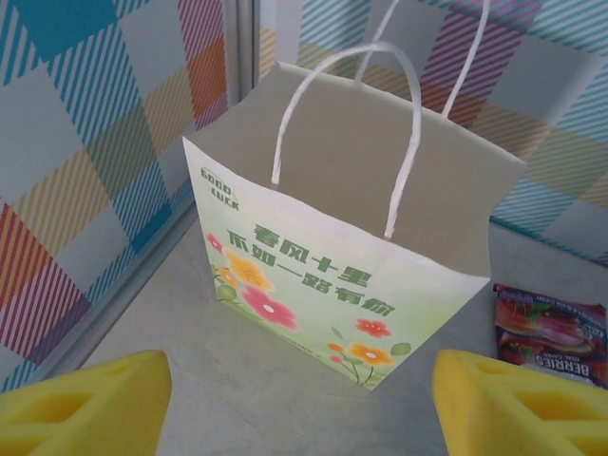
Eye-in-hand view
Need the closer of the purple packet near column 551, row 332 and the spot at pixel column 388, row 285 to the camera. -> The spot at pixel column 388, row 285
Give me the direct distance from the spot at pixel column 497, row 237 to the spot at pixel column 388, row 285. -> 0.404 m
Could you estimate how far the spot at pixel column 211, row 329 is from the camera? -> 0.437 m
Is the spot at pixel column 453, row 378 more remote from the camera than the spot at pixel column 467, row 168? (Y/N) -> N
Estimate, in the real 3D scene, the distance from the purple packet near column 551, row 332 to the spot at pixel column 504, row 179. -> 0.305 m
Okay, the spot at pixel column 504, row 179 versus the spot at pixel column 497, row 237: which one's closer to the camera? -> The spot at pixel column 504, row 179
